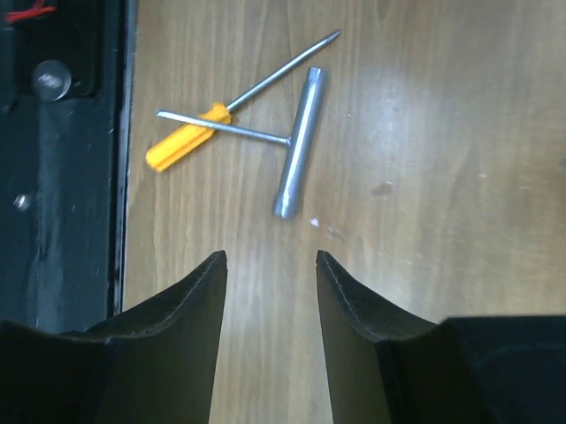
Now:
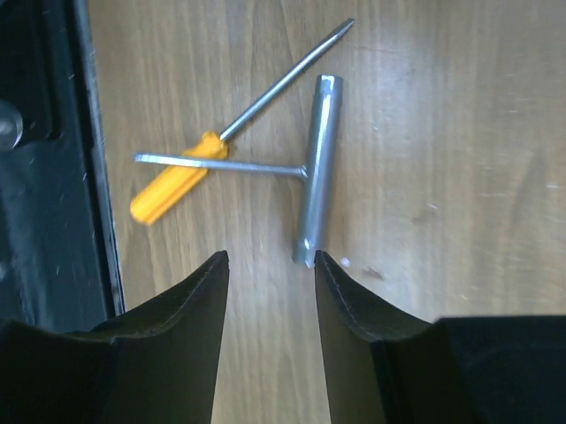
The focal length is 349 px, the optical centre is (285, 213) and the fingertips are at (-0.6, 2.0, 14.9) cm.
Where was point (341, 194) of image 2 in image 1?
[317, 164]
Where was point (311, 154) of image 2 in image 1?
[296, 128]
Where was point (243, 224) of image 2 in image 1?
[235, 182]
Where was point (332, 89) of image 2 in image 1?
[318, 79]
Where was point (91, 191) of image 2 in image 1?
[114, 144]
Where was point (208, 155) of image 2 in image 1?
[215, 119]
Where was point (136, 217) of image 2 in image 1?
[149, 163]
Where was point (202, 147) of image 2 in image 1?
[211, 112]
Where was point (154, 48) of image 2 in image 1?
[185, 35]
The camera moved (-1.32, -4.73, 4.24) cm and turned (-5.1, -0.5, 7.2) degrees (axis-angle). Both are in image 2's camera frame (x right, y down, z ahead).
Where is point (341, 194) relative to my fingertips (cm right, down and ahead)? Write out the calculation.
Match in image 1: (317, 164)
Lens distortion: small
Corrected for the turn = (317, 164) rotated by (5.1, 0.5, -7.2) degrees = (312, 128)
Parallax in y = 128 - 194 = -66 px
Pixels from centre = 128 - 213 = -85 px
Depth = (focal length * move down - pixels from centre * move ahead) / parallax = (349 * (-4.73) - (-85) * 4.24) / (-66) = (-1650.77 - (-360.4)) / (-66) = -1290.37 / (-66) = 19.6 cm
Right of the camera = (x - centre x) * depth / focal length = (341 - 285) * 19.6 / 349 = 3.1 cm
Down from the camera = (y - centre y) * depth / focal length = (194 - 213) * 19.6 / 349 = -1.1 cm
From the fingertips = (right, down, depth) - fingertips = (3.1, -1.1, 19.6) - (-0.6, 2.0, 14.9) = (3.7, -3.1, 4.7) cm
Between the fingers? no
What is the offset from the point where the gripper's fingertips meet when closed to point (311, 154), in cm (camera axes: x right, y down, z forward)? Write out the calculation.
Match in image 1: (296, 128)
Lens distortion: small
Corrected for the turn = (296, 128) rotated by (5.1, 0.5, -7.2) degrees = (286, 93)
Parallax in y = 93 - 154 = -61 px
Pixels from centre = 93 - 213 = -120 px
Depth = (focal length * move down - pixels from centre * move ahead) / parallax = (349 * (-4.73) - (-120) * 4.24) / (-61) = (-1650.77 - (-508.8)) / (-61) = -1141.97 / (-61) = 18.7 cm
Right of the camera = (x - centre x) * depth / focal length = (311 - 285) * 18.7 / 349 = 1.4 cm
Down from the camera = (y - centre y) * depth / focal length = (154 - 213) * 18.7 / 349 = -3.2 cm
From the fingertips = (right, down, depth) - fingertips = (1.4, -3.2, 18.7) - (-0.6, 2.0, 14.9) = (2.0, -5.2, 3.8) cm
Between the fingers? no
